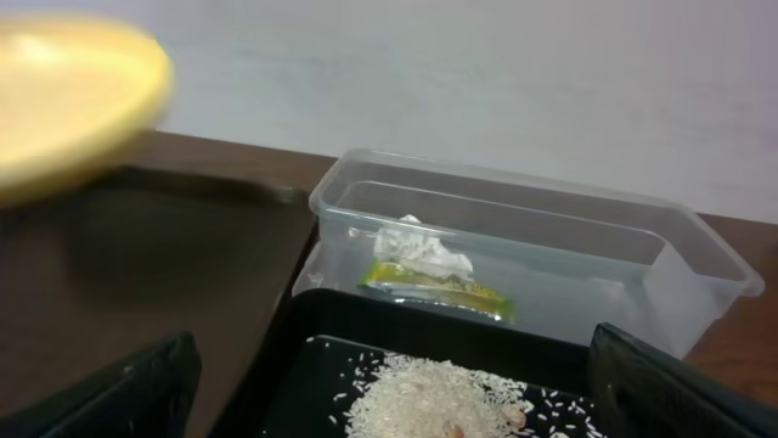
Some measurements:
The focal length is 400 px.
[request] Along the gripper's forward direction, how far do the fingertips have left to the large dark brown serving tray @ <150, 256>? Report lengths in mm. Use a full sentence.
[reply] Along the tool axis, the large dark brown serving tray @ <150, 256> sits beyond the tool tip by 251 millimetres.
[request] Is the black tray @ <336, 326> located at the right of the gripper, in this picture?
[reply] no
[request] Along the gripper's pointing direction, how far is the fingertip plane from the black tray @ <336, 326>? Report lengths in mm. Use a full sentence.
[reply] Moving straight along its axis, the tool tip reaches the level of the black tray @ <336, 326> after 170 millimetres.
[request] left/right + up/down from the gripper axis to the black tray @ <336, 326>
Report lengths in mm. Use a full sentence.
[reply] The alignment correction needed for the black tray @ <336, 326> in the gripper's frame is 39 millimetres left and 132 millimetres down.
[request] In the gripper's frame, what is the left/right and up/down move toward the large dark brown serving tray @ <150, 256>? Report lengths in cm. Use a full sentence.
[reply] In the gripper's own frame, pointing the fingers straight at the large dark brown serving tray @ <150, 256> calls for a shift of 22.6 centimetres left and 11.8 centimetres down.
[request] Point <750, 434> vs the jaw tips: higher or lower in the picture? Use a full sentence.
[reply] Point <750, 434> is lower in the picture.
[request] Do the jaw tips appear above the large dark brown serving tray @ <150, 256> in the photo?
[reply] No.
